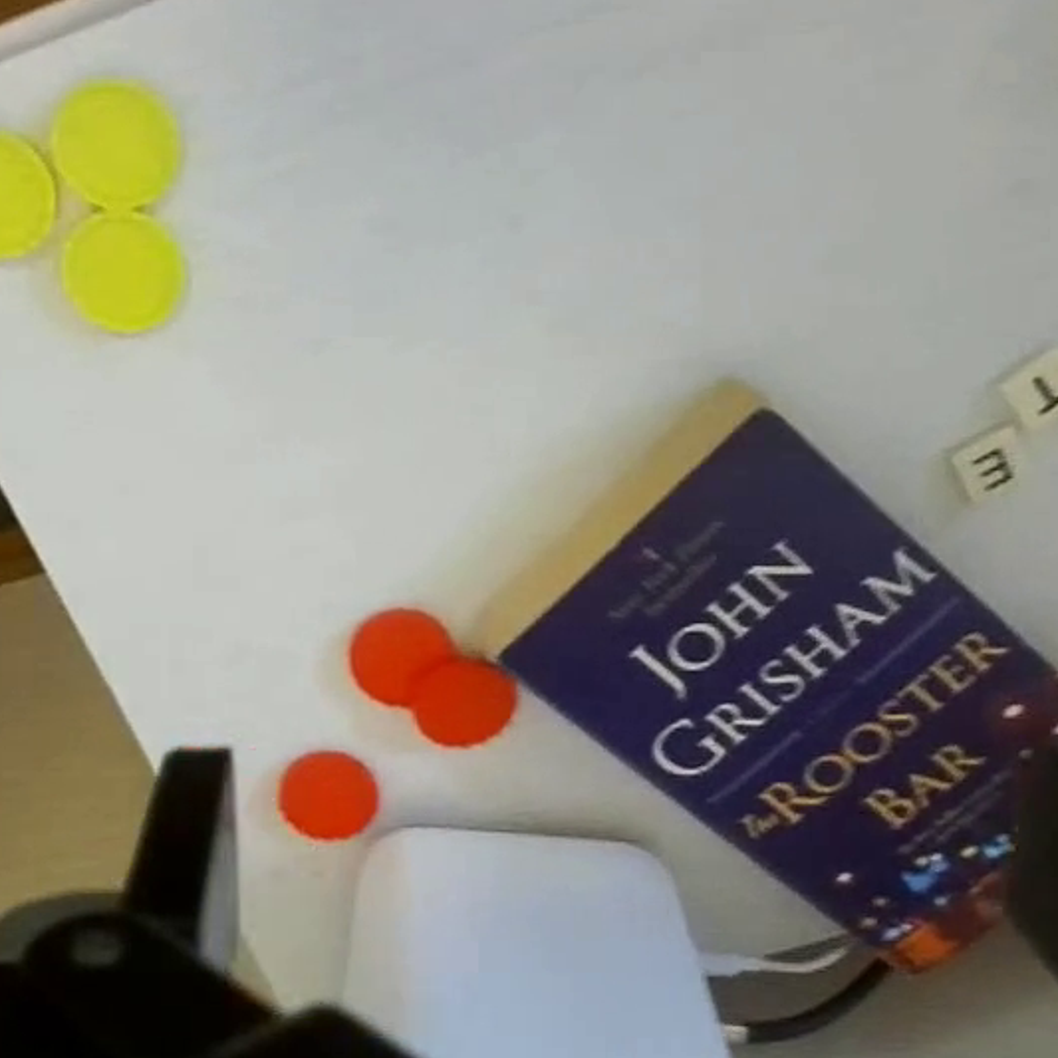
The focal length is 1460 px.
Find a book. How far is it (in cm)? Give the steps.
Pixel: (769, 669)
Opposite edges: (711, 826), (948, 569)
Size in pixels = sqrt((948 - 711)**2 + (826 - 569)**2) = 350 px
True size ~ 10.2 cm
Distance from the camera = focal length * true size / size in pixels = 1460 * 10.2 / 350 = 42.5 cm
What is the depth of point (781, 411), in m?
0.408
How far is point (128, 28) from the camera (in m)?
0.358
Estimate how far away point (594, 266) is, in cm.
38.8
